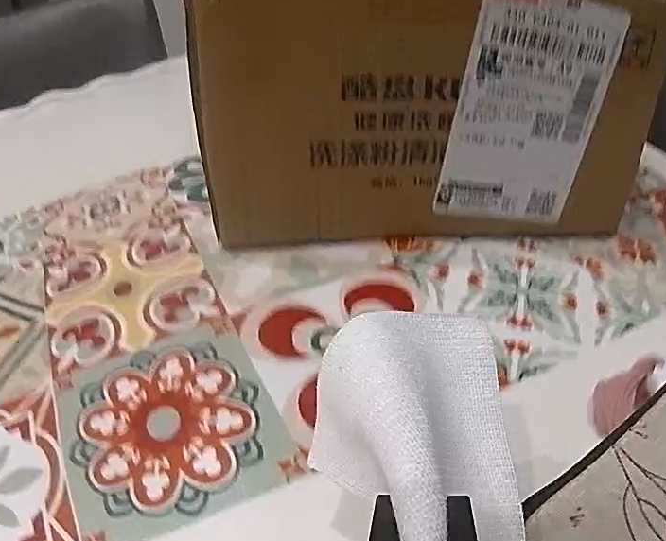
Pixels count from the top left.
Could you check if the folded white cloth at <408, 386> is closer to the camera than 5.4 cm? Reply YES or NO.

NO.

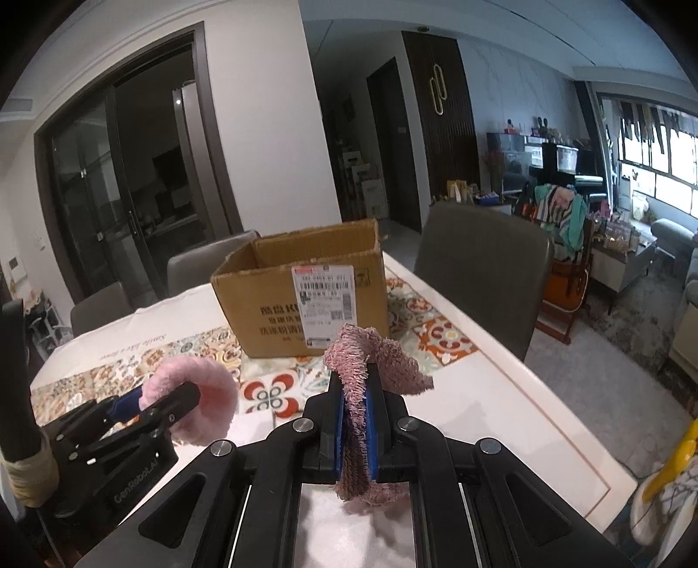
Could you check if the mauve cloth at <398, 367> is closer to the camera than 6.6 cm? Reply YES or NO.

NO.

